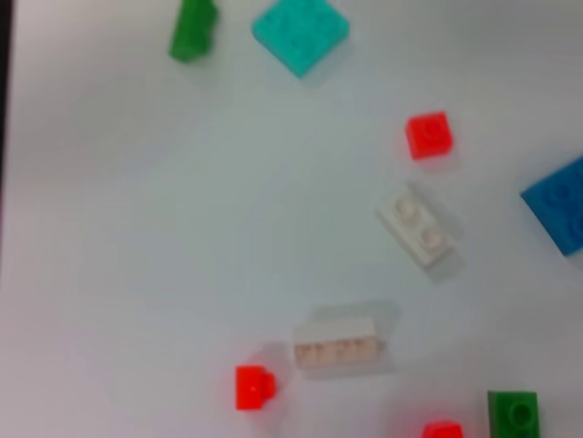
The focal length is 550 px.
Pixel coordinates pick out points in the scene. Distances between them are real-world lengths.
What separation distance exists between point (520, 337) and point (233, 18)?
0.605 feet

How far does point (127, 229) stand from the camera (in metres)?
0.232

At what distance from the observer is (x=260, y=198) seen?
0.233m

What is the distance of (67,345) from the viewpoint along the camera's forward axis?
0.220m

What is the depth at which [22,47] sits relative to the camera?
0.255 metres

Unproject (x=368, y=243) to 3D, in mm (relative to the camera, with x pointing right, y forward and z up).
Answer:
(29, 227, -9)

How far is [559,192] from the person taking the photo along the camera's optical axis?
0.223 metres

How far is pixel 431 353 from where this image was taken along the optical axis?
216 millimetres

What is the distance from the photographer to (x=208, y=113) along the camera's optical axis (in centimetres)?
24.4

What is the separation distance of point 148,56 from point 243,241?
0.097 m

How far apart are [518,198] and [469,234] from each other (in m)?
0.026

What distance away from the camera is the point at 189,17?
244 mm

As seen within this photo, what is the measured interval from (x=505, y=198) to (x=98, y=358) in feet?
0.578

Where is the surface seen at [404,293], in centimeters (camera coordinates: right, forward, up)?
(4.3, 22.2, -2.9)

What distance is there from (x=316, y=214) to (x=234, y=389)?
77 millimetres

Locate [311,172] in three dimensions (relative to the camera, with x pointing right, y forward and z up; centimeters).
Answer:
(0.6, 23.6, 2.2)

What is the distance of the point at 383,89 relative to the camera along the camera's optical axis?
0.244 meters

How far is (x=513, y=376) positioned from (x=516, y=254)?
4.8 cm
